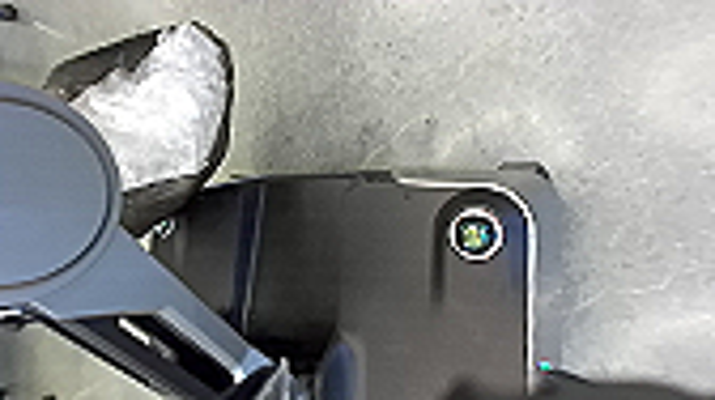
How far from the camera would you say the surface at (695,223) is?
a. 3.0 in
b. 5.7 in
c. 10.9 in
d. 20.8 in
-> d. 20.8 in
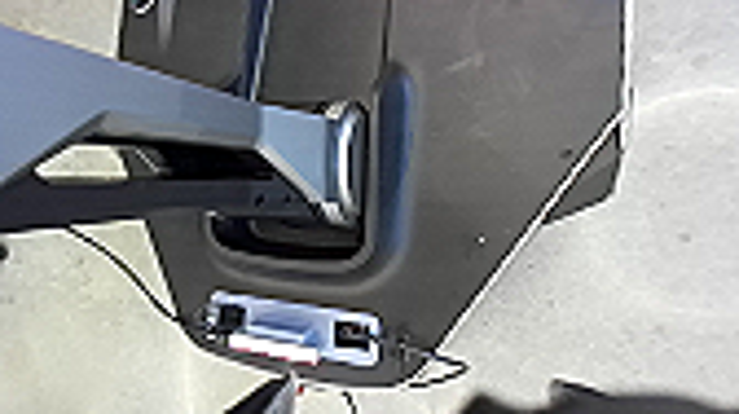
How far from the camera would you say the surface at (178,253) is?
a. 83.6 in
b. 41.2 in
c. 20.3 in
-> c. 20.3 in
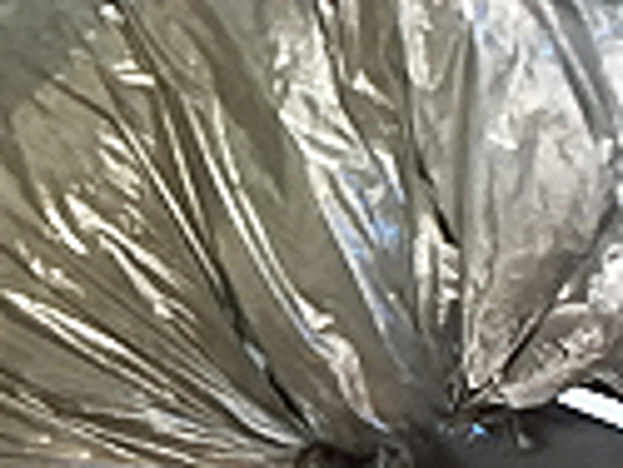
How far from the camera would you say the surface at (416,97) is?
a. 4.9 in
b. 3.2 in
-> a. 4.9 in
